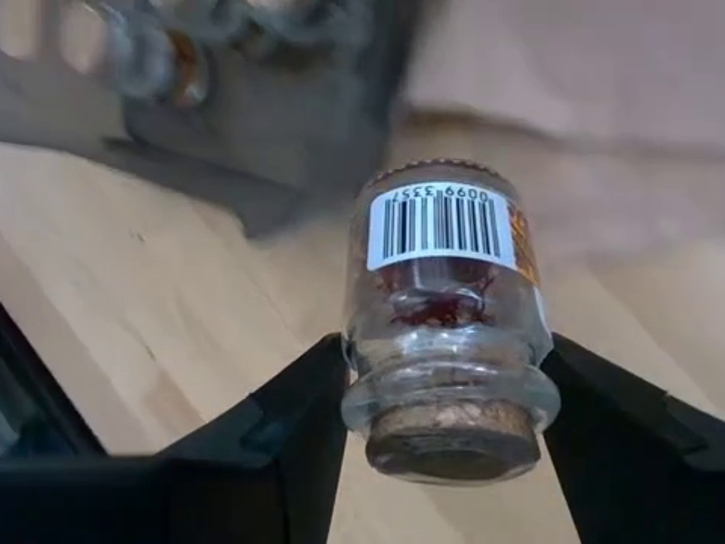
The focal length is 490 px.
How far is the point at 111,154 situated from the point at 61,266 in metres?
0.099

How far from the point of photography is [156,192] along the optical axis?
0.320 meters

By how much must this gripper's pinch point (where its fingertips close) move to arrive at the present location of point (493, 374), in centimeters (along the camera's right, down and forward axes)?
(0.3, -0.2, -2.8)

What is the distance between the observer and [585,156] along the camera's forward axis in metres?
0.213

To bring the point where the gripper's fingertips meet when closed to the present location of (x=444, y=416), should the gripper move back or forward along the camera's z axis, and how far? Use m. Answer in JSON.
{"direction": "back", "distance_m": 0.028}

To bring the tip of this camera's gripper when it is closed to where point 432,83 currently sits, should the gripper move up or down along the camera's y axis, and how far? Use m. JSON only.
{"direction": "up", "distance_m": 0.107}

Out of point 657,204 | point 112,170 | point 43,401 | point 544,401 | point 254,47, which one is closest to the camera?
point 544,401

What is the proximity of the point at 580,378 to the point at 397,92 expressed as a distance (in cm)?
18.8

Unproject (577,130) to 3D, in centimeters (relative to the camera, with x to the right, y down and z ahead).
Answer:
(9.7, -6.3, 21.2)

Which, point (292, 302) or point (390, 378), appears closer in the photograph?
point (390, 378)

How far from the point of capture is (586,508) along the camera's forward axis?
0.272 ft

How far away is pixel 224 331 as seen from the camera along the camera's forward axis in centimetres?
31.6

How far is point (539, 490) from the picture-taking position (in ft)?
0.827

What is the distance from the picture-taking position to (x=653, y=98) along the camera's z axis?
7.77 inches

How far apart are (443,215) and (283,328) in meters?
0.216

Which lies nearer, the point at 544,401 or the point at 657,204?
the point at 544,401

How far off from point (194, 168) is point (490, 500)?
10.16 inches

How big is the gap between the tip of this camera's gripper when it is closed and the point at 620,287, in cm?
15.3

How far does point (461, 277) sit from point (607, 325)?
171mm

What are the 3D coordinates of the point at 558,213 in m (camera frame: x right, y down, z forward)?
(0.092, -0.027, 0.223)

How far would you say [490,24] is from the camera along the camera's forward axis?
8.58 inches

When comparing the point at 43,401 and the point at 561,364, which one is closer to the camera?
the point at 561,364

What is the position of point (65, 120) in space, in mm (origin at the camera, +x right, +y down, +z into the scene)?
(-197, -102, 341)

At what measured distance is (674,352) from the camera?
0.216 meters

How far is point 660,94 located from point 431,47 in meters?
0.103

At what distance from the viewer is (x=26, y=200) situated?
0.375m

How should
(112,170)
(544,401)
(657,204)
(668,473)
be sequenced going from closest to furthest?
(668,473), (544,401), (657,204), (112,170)
